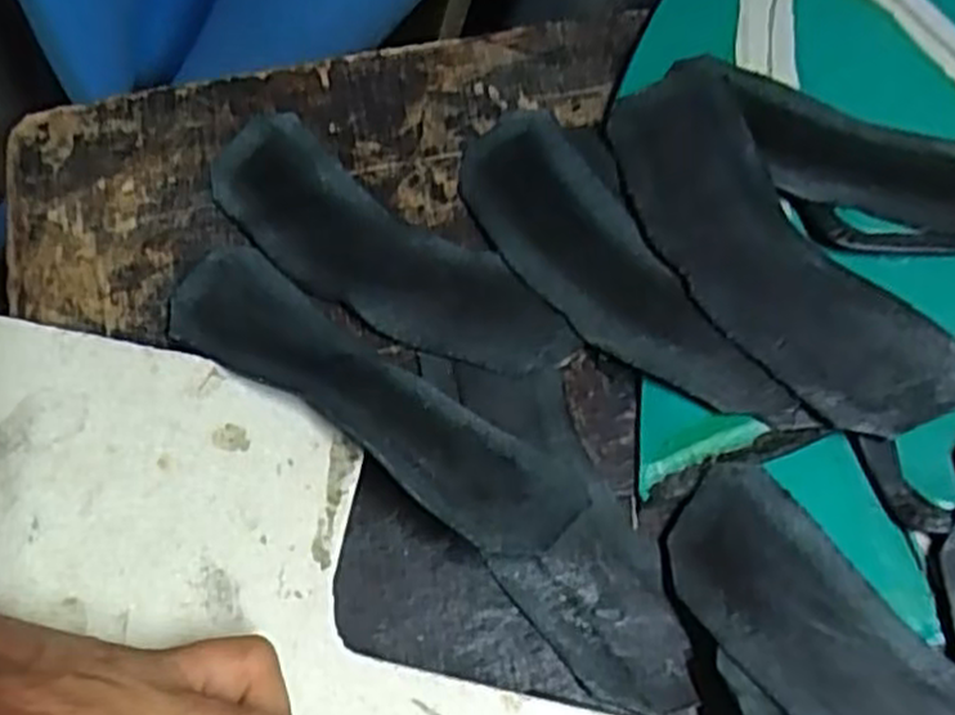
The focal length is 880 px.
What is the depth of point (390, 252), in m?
0.314
